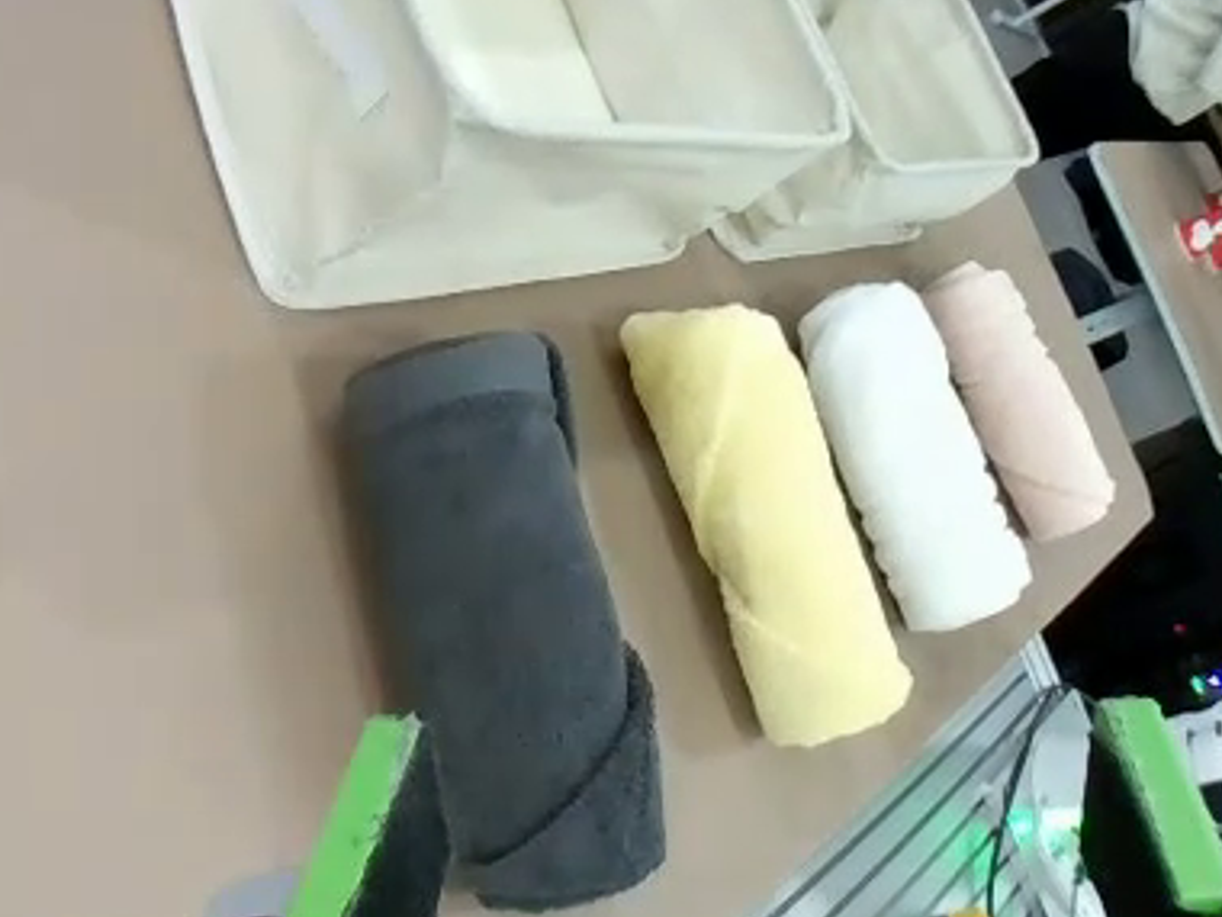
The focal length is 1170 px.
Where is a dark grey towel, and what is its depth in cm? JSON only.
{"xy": [509, 654], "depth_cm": 38.4}
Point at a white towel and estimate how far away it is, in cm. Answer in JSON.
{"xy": [895, 423], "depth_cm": 66.4}
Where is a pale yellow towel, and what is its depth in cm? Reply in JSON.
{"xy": [725, 397], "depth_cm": 54.6}
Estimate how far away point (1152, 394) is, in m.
2.17
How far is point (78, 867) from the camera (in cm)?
29.7
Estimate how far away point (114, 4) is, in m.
0.42
